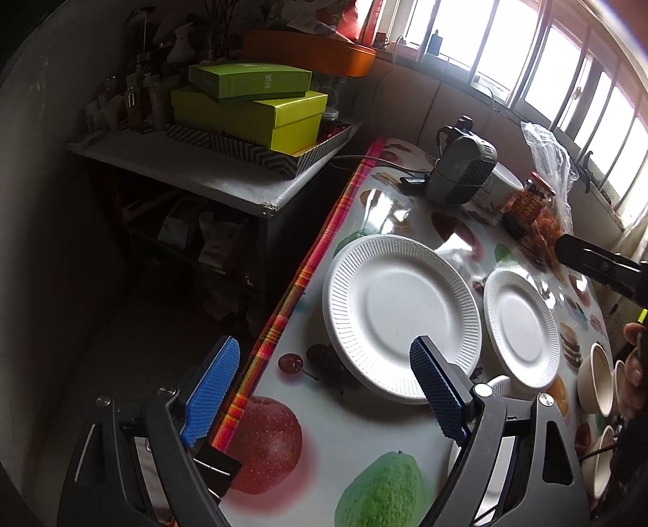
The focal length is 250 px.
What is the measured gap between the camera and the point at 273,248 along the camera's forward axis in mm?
424

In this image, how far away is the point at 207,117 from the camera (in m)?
0.328

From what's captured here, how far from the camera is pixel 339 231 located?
0.289m

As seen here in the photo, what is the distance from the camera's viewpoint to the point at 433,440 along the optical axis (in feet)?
0.531

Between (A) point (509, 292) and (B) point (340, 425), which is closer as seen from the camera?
(B) point (340, 425)

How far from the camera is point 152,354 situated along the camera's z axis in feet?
2.185

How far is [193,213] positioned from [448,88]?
73.1 centimetres

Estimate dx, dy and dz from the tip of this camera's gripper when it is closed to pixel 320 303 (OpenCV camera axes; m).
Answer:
(-0.001, -0.007, 0.095)

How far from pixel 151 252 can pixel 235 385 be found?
713 mm

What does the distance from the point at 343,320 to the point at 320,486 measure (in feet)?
0.448

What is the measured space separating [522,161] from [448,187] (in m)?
0.439

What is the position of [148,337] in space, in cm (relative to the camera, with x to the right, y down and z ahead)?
(-61.0, 22.9, 69.4)

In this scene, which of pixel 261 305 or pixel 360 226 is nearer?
pixel 360 226

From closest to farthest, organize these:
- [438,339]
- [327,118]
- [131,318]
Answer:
1. [438,339]
2. [327,118]
3. [131,318]

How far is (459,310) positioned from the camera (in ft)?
0.790

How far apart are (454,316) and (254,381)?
20.8 centimetres

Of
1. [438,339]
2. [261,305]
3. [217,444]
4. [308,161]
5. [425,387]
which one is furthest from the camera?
[261,305]

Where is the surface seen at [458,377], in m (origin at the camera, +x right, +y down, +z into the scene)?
(0.050, 0.039, 0.076)

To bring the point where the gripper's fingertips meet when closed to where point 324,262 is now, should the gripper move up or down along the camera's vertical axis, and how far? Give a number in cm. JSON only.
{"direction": "up", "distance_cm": 4.5}

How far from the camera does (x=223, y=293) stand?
0.743 meters

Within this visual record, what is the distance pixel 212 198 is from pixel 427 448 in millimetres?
385

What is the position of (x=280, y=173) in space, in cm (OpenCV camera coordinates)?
(-6.4, -14.8, 35.0)

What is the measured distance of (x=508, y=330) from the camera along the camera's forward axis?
0.777ft

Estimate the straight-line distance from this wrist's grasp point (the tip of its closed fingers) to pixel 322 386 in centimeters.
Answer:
7.4

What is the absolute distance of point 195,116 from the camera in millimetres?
339

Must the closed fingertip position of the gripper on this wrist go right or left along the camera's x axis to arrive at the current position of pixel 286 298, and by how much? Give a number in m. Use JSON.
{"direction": "left", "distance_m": 0.033}

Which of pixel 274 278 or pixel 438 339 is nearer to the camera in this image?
pixel 438 339
